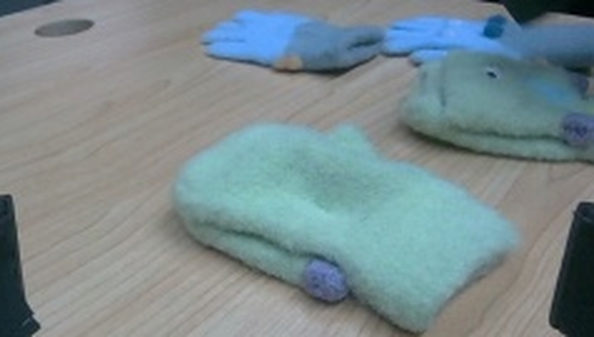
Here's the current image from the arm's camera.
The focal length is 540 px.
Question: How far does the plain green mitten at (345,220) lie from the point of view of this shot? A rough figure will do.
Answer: 0.19 metres

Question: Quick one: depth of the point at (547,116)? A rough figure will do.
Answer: 0.26 metres

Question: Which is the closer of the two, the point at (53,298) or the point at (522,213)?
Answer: the point at (53,298)

